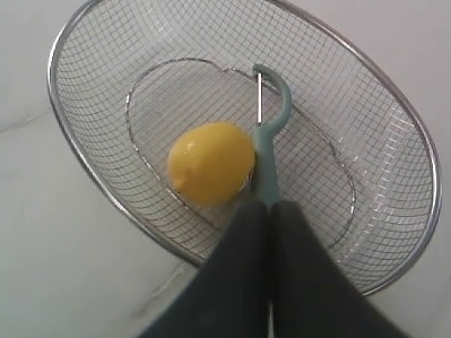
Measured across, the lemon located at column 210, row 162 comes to 57 millimetres.
